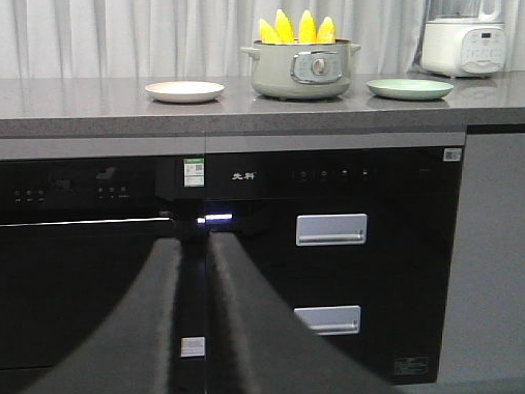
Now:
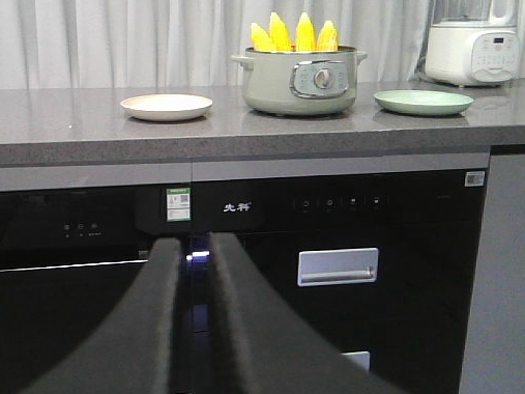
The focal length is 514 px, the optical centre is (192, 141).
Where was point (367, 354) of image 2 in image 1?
[357, 308]
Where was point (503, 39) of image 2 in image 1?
[490, 35]
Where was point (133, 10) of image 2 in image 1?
[155, 8]
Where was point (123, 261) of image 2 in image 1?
[148, 219]
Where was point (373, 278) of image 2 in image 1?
[362, 240]
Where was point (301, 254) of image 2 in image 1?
[299, 218]
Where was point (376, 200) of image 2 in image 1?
[365, 172]
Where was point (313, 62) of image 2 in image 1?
[311, 53]
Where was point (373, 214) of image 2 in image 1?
[362, 184]
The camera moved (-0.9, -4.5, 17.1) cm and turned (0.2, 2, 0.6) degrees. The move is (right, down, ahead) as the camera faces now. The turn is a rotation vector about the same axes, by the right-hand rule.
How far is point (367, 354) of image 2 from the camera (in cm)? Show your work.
Same point in image 1: (357, 308)
Lens distortion: small
Without the rotation = (357, 308) rotated by (-0.2, -2, -0.6) degrees = (339, 307)
Shift in y = 307 − 354 = -47 px
Pixels from centre = 307 − 141 = 166 px
Depth = (focal length × move down − pixels from centre × move ahead) ÷ shift = (514 × (-4.5) − 166 × 17.1) ÷ (-47) = (-2313 − 2838.6) ÷ (-47) = -5151.6 ÷ (-47) = 109.6 cm
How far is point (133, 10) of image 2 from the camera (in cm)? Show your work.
Same point in image 1: (155, 8)
Lens distortion: small
Without the rotation = (155, 8) rotated by (-0.2, -2, -0.6) degrees = (136, 10)
Shift in x = 136 − 133 = 3 px, too small to triangulate
Depth by eye ≈ 146.8 cm
